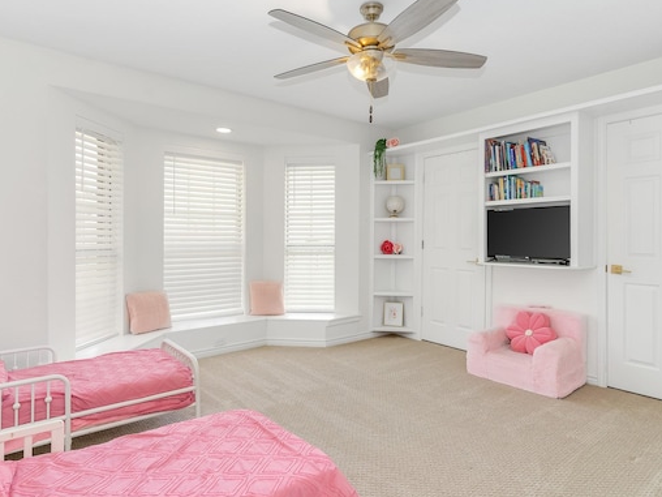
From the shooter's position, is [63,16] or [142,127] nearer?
[63,16]

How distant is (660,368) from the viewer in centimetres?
327

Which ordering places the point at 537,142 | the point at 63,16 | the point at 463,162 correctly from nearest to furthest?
the point at 63,16
the point at 537,142
the point at 463,162

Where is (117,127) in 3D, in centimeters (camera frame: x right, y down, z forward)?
(-205, -116, 391)

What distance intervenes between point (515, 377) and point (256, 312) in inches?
113

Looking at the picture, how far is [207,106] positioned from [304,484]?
10.8ft

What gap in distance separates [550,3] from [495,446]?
265 cm

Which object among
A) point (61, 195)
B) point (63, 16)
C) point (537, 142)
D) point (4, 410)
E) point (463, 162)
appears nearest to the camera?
point (4, 410)

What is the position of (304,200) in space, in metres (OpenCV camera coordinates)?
(-0.34, -0.61, 5.17)

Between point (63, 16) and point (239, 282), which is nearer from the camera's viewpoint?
point (63, 16)

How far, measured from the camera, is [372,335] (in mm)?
5158

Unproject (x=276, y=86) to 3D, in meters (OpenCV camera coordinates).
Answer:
(-0.50, -1.49, 3.77)

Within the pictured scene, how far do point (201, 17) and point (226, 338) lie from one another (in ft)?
10.3

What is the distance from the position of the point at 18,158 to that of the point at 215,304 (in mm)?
2510

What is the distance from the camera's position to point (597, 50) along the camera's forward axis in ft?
9.95

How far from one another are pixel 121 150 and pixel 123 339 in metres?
1.84

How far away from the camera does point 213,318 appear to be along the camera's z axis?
4761mm

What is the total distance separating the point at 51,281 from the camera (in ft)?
10.1

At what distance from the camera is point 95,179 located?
3734 millimetres

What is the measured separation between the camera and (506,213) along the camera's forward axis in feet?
12.9

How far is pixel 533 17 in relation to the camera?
101 inches

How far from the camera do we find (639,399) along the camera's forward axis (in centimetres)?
328
